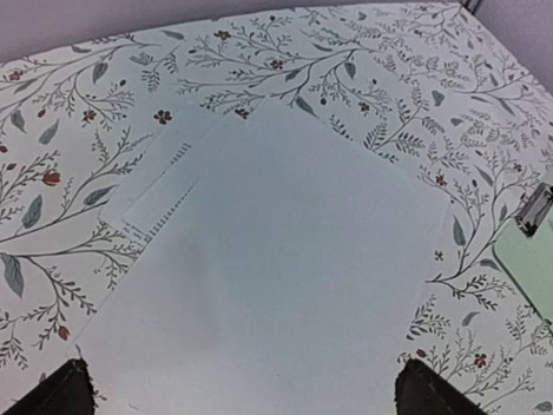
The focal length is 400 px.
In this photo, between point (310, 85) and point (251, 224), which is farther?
point (310, 85)

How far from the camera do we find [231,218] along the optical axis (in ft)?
1.05

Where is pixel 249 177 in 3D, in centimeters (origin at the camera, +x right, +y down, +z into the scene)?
(-2.3, -2.6, 34.2)

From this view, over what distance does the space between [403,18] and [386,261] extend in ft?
1.34

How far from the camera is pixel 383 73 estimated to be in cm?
46.0

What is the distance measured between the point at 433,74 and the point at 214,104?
0.987 ft

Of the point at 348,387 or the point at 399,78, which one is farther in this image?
the point at 399,78

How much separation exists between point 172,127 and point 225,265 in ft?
0.46

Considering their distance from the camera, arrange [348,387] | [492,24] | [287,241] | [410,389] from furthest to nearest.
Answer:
1. [492,24]
2. [287,241]
3. [348,387]
4. [410,389]

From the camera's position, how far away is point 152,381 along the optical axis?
0.24m

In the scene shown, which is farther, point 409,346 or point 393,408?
point 409,346

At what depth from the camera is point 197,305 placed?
0.28 meters

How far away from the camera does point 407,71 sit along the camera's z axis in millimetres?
475

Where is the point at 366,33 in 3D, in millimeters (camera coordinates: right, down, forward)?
(124, -232, 498)

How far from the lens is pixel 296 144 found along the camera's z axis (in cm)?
37.1

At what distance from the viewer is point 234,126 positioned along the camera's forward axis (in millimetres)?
366

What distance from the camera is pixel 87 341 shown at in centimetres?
24.6

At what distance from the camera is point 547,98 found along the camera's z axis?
0.55 meters

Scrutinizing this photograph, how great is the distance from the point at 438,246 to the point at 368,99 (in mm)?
180

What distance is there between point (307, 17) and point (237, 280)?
0.37 m

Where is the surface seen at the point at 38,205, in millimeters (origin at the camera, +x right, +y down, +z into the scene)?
(-191, 1, 284)

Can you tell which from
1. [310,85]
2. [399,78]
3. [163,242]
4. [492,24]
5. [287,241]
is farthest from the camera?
[492,24]

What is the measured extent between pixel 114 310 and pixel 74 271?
0.04 metres
